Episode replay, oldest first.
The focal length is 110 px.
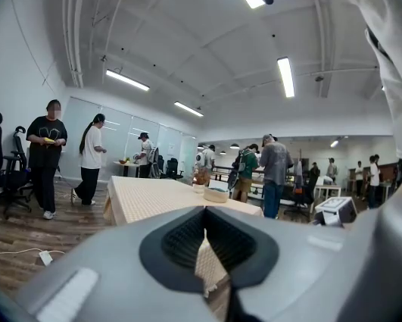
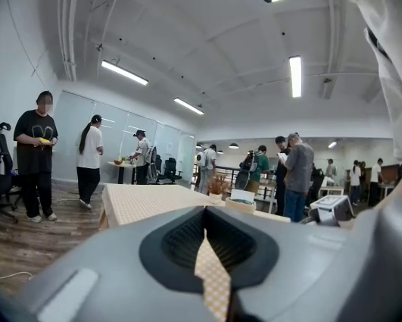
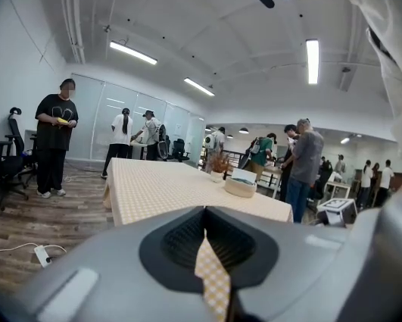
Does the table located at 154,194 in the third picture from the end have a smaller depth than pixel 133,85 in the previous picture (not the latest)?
Yes.

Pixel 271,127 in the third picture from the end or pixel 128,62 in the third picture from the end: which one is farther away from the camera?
pixel 271,127 in the third picture from the end

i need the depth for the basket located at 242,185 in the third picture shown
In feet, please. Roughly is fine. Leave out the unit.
2

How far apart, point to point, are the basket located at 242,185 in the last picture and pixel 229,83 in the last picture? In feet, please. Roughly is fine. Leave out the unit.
15

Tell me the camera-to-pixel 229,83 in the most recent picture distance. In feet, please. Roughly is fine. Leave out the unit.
12

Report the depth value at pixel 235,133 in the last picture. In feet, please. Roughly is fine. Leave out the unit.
19

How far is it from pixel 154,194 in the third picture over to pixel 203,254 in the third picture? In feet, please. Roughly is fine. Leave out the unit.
1

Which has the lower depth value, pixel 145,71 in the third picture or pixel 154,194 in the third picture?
pixel 154,194 in the third picture

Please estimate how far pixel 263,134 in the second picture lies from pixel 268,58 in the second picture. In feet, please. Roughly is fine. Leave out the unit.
7

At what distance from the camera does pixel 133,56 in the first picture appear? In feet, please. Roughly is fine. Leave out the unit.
7

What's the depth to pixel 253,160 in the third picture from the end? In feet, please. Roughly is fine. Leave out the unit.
8

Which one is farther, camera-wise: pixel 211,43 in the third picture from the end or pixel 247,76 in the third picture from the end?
pixel 247,76 in the third picture from the end

